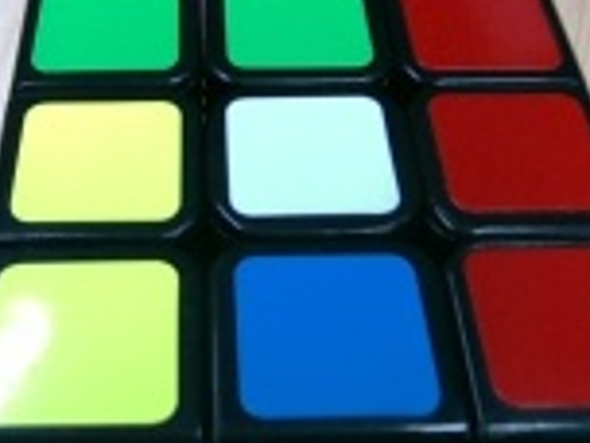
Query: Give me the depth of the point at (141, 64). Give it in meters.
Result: 0.090 meters
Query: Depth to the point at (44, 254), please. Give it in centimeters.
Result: 7.5 centimeters
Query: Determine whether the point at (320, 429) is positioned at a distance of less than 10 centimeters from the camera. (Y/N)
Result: Y
